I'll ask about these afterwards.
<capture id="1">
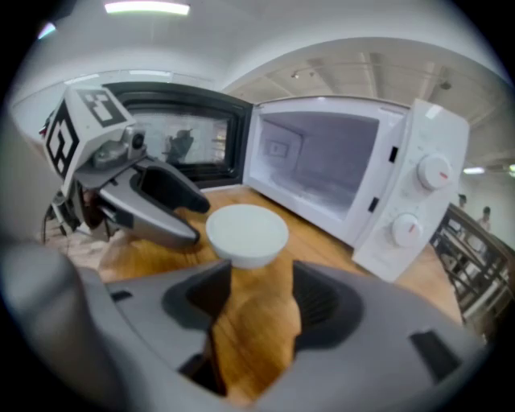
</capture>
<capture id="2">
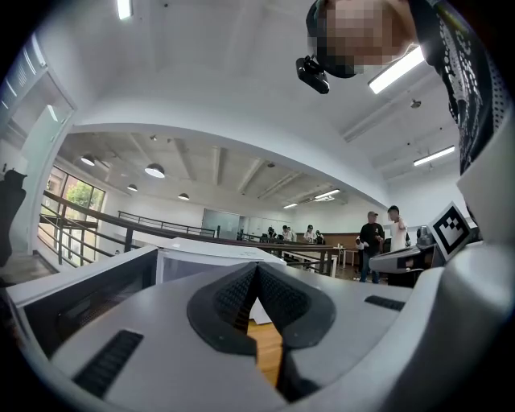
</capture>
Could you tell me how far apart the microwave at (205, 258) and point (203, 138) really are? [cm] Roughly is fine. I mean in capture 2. 148 cm
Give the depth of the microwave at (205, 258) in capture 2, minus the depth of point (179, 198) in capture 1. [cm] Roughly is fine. 18 cm
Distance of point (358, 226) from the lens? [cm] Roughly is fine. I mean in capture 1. 16 cm
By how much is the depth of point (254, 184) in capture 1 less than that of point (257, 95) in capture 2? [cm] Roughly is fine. 131 cm
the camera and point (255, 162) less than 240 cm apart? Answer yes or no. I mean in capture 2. No
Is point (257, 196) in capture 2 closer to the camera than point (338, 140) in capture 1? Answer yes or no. No
